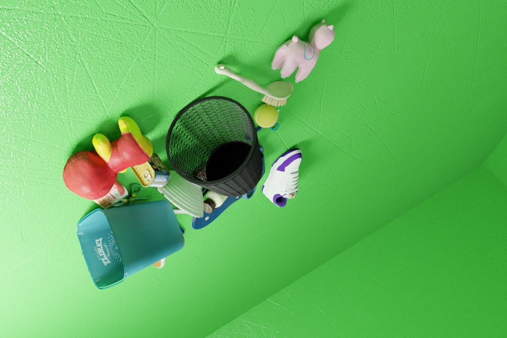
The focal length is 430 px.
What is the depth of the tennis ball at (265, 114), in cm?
118.1
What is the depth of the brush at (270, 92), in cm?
106.5
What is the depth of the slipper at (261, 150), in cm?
137.0
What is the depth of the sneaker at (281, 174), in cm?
151.2
